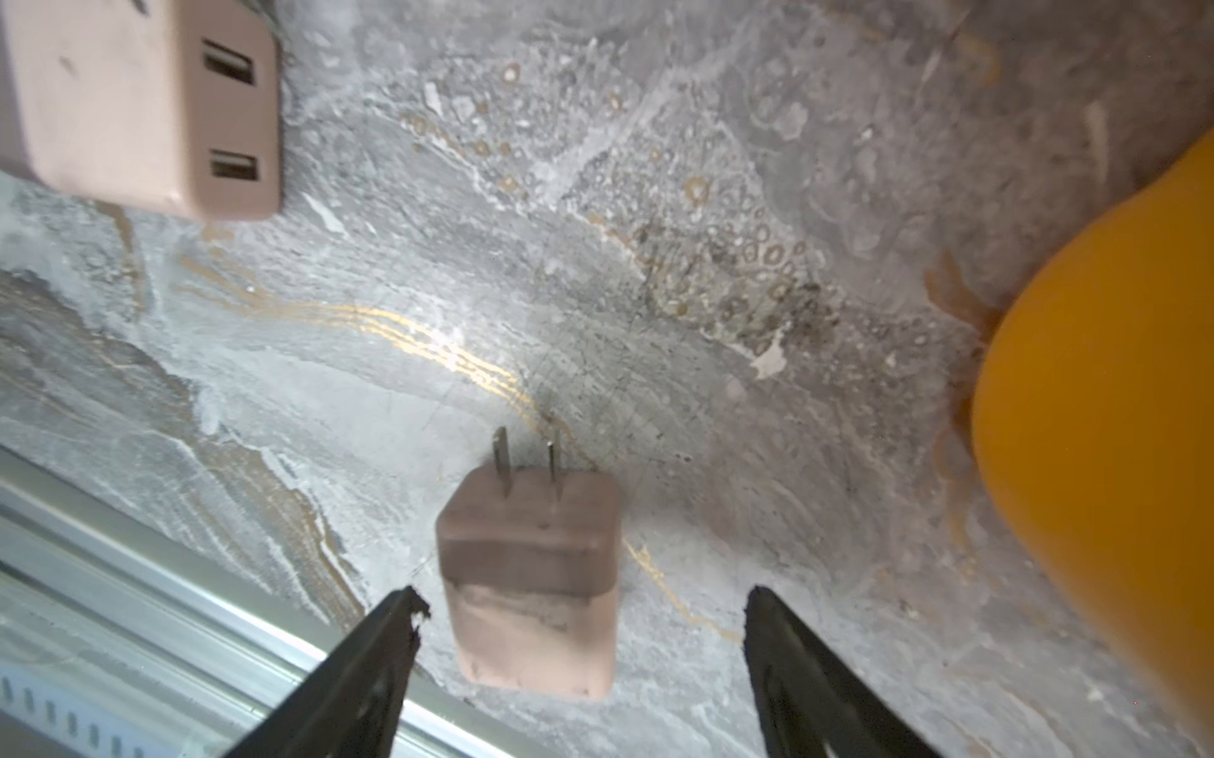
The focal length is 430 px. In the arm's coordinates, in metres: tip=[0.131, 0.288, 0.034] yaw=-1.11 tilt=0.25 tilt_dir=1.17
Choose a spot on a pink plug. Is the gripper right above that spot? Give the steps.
Pink plug: at (532, 578)
Going straight down, the gripper lands at: (591, 617)
Offset right in the picture ≈ -0.013 m
Offset up in the picture ≈ 0.011 m
Picture right, in the arm's axes = (cos(yaw), sin(yaw)) = (cos(-1.11), sin(-1.11)) = (0.445, -0.896)
Picture up, in the arm's axes = (-sin(yaw), cos(yaw)) = (0.896, 0.445)
Move = offset right × picture right + offset up × picture up = -0.013 × (0.445, -0.896) + 0.011 × (0.896, 0.445) = (0.004, 0.017) m
New position = tip + move = (0.131, 0.288) + (0.004, 0.017) = (0.135, 0.305) m
Distance to move = √(0.004² + 0.017²) = 0.017 m
Lined up (within 0.02 m)? 0.017 < 0.02, so yes
